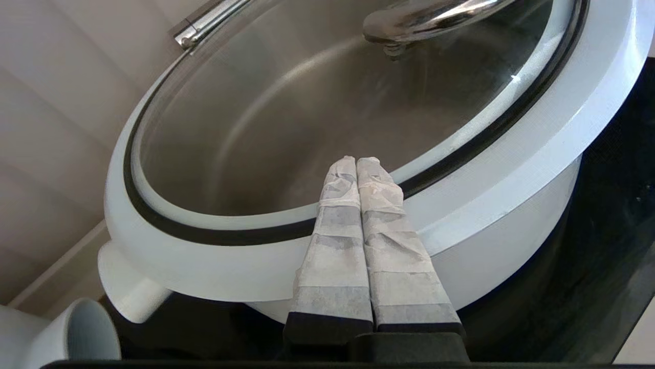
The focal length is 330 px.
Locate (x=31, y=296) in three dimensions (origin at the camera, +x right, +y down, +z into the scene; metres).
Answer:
(-0.338, 0.123, 0.372)

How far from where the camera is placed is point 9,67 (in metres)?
0.306

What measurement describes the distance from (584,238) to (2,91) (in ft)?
1.597

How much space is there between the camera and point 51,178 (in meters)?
0.361

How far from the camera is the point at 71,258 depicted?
14.88 inches

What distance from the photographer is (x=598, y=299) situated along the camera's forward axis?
6.91 inches

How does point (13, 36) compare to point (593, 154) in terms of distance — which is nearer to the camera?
point (593, 154)

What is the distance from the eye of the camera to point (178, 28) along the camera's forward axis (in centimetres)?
37.5

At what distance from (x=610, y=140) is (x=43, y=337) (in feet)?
1.255

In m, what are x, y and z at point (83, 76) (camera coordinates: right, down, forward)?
(-0.256, -0.117, 0.342)

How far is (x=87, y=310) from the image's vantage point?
0.733 feet

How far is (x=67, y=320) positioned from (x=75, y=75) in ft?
0.848

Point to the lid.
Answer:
(286, 118)

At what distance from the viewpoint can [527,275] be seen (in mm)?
196

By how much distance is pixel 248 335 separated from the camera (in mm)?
241

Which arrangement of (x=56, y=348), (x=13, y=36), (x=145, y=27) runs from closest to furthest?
(x=56, y=348), (x=13, y=36), (x=145, y=27)

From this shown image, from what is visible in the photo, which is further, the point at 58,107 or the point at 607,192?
the point at 58,107

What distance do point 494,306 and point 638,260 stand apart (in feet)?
0.259
